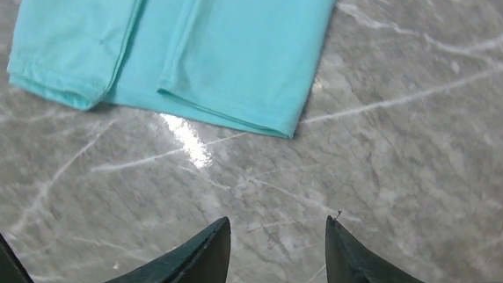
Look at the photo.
Operator: Give me the depth of the teal cloth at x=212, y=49.
Robot: 26.7 centimetres.
Operator: How far laterally do the gripper fingers have to travel to be aligned with the teal cloth?
Robot: Left 5.5 centimetres.
